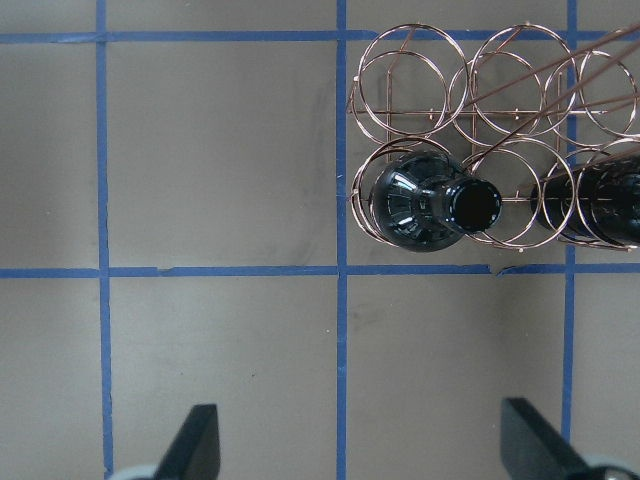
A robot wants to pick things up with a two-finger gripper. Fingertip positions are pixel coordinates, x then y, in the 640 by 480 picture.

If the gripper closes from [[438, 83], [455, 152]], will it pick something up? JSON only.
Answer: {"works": true}

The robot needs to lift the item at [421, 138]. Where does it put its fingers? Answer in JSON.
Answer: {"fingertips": [[439, 86], [445, 158]]}

